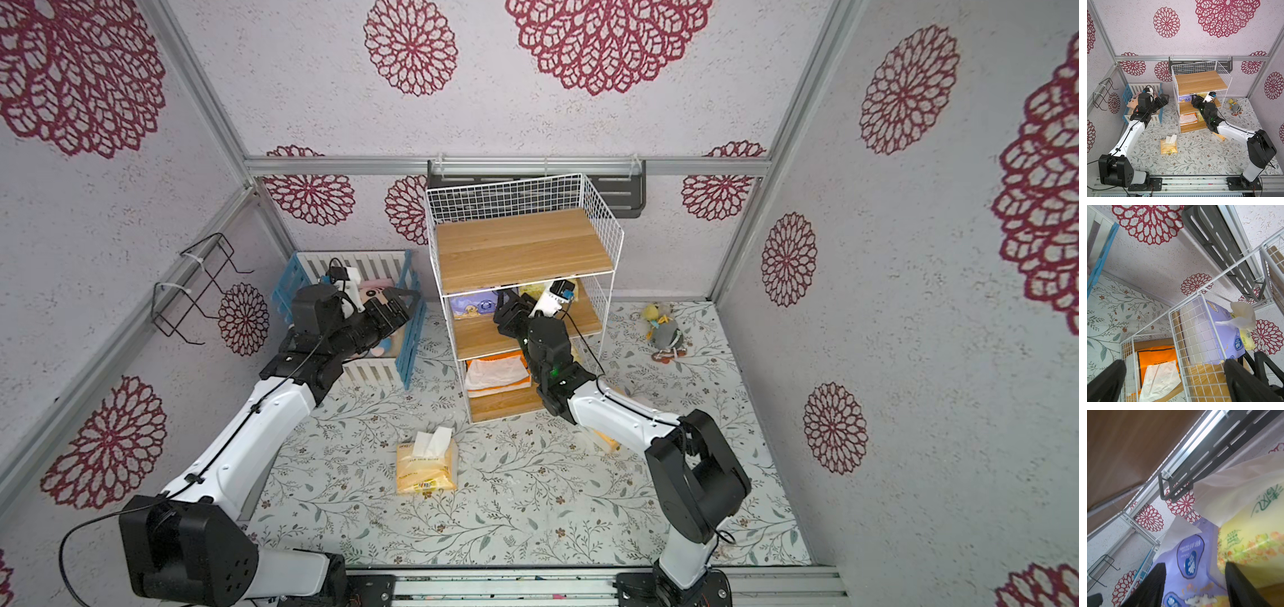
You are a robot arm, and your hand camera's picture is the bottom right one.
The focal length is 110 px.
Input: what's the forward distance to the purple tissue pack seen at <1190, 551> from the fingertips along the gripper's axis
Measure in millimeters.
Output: around 40mm
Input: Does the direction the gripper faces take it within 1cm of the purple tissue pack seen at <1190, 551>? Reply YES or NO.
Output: NO
